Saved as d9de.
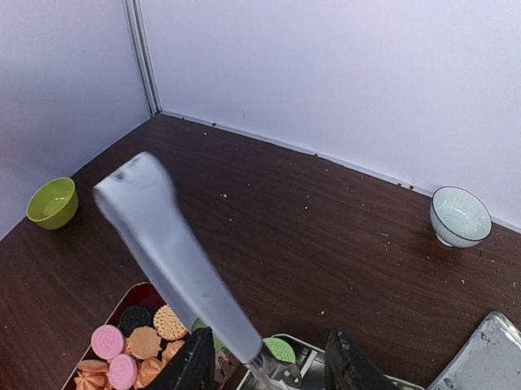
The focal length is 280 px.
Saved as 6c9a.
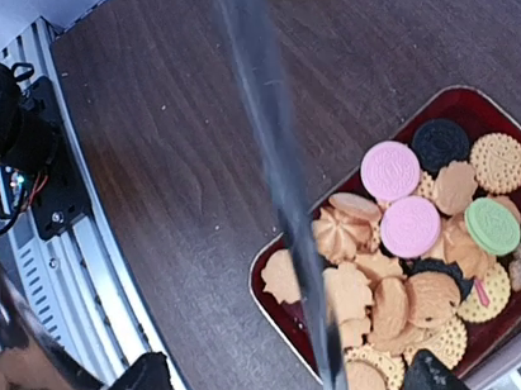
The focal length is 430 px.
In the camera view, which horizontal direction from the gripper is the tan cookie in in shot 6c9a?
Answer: right
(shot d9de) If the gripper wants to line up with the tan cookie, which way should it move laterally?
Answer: left
